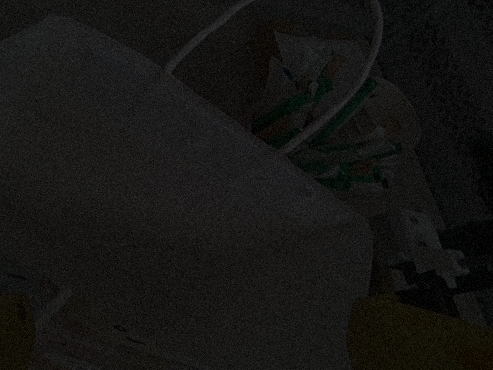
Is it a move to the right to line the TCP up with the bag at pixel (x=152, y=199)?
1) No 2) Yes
1)
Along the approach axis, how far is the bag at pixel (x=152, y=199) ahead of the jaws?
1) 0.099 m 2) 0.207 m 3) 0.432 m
2)
